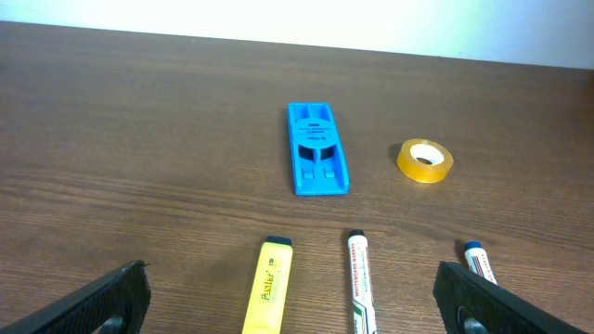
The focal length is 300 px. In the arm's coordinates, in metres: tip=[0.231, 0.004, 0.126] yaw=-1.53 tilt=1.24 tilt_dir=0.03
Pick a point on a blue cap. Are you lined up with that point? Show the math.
Blue cap: pixel (471, 245)
Going straight down, the gripper lands: below the image
Error right in the image ≈ 0.159 m
Error up in the image ≈ 0.098 m
Image right, in the arm's axes = (cos(yaw), sin(yaw)) = (cos(-1.53), sin(-1.53)) = (0.041, -0.999)
Image up, in the arm's axes = (-sin(yaw), cos(yaw)) = (0.999, 0.041)
Move = error right · image right + error up · image up = 0.159 · (0.041, -0.999) + 0.098 · (0.999, 0.041) = (0.104, -0.155) m
Target = tip + move = (0.231, 0.004) + (0.104, -0.155) = (0.335, -0.151) m
Length of the move = √(0.104² + (-0.155)²) = 0.187 m
Lined up (within 0.02 m)? 0.187 ≥ 0.02, so no
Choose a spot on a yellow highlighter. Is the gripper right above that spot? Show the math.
Yellow highlighter: pixel (271, 279)
Going straight down, the gripper lands: below the image
Error right in the image ≈ -0.011 m
Error up in the image ≈ 0.061 m
Image right, in the arm's axes = (cos(yaw), sin(yaw)) = (cos(-1.53), sin(-1.53)) = (0.041, -0.999)
Image up, in the arm's axes = (-sin(yaw), cos(yaw)) = (0.999, 0.041)
Move = error right · image right + error up · image up = -0.011 · (0.041, -0.999) + 0.061 · (0.999, 0.041) = (0.060, 0.013) m
Target = tip + move = (0.231, 0.004) + (0.060, 0.013) = (0.291, 0.017) m
Length of the move = √(0.060² + 0.013²) = 0.061 m
Lined up (within 0.02 m)? 0.061 ≥ 0.02, so no
